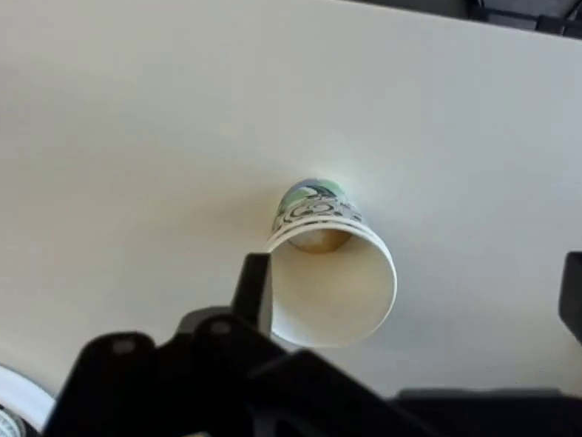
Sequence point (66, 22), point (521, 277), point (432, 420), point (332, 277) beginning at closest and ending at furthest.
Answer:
point (432, 420)
point (66, 22)
point (332, 277)
point (521, 277)

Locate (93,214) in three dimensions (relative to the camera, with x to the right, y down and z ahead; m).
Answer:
(-0.159, -0.004, 0.448)

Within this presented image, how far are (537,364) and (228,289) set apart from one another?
1.003 feet

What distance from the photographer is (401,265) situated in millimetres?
471

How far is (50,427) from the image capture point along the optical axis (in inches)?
3.56

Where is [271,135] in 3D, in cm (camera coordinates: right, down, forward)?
(-1.5, -6.5, 42.2)

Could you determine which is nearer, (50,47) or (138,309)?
(50,47)

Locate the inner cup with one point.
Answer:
(336,296)

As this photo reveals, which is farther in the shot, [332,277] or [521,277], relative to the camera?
[521,277]

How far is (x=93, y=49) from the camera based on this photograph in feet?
1.295

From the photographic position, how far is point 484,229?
45.6 cm

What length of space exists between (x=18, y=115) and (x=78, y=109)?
45 mm

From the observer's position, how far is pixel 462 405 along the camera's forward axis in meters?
0.094

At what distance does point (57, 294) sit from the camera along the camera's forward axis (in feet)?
1.570

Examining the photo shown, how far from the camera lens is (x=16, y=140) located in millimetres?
423

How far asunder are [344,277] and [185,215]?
5.47 inches

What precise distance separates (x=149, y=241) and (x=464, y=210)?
0.264 m

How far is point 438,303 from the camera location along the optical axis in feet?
1.599
